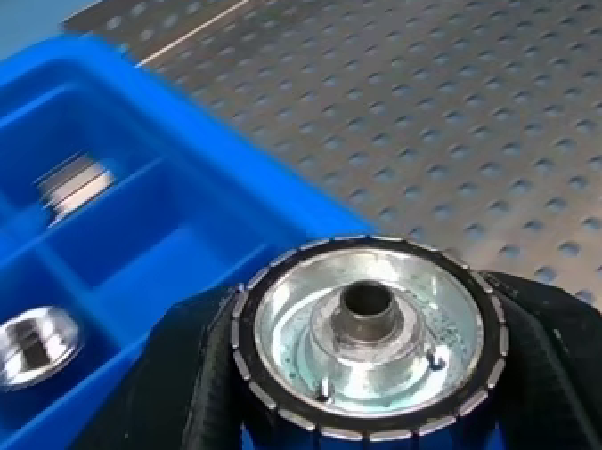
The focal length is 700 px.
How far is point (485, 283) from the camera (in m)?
0.096
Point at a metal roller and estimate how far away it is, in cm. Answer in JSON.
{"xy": [369, 338], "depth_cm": 8.8}
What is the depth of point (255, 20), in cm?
39.6
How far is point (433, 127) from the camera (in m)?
0.325
